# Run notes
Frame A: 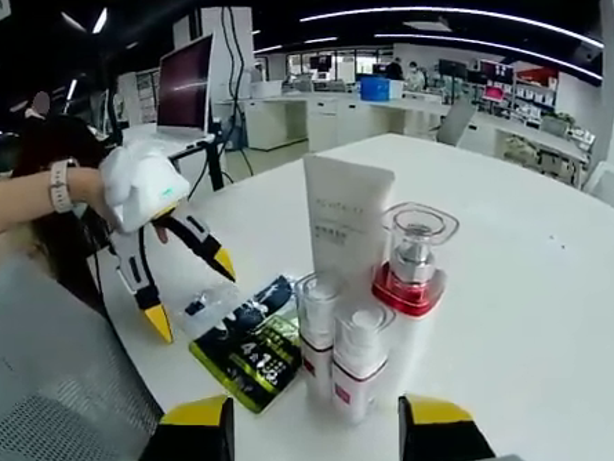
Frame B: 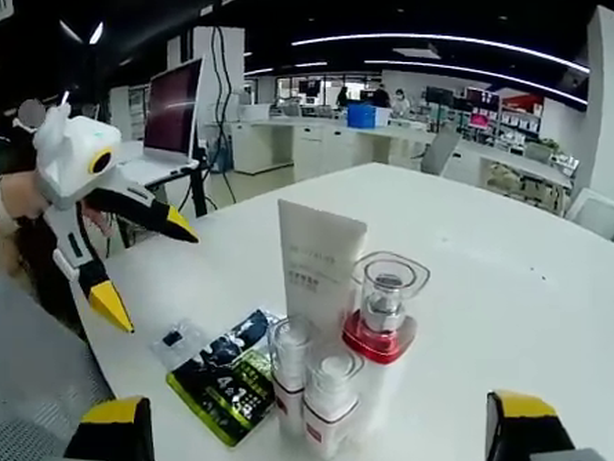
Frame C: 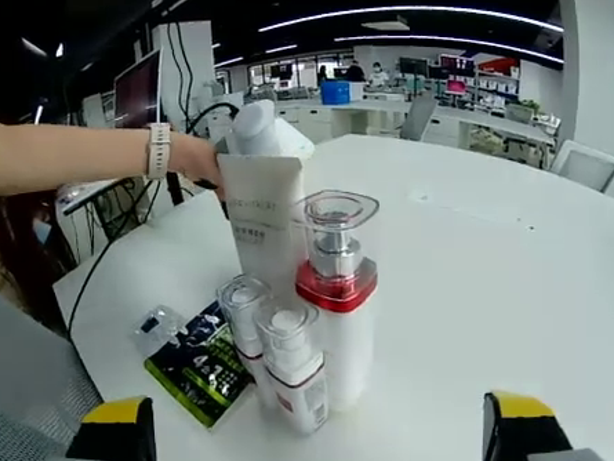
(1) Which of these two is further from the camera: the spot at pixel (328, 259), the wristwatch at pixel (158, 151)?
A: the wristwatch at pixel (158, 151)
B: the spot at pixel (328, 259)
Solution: A
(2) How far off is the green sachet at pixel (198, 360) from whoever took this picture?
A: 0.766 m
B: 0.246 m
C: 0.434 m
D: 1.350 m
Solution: B
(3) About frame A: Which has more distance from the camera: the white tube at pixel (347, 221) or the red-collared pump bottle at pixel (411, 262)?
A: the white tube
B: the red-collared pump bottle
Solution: A
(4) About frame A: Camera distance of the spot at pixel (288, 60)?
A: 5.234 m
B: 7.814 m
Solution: A
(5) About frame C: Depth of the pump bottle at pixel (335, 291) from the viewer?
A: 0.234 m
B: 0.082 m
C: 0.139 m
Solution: C
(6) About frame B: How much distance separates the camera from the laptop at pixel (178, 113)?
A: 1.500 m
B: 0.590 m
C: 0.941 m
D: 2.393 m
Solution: B
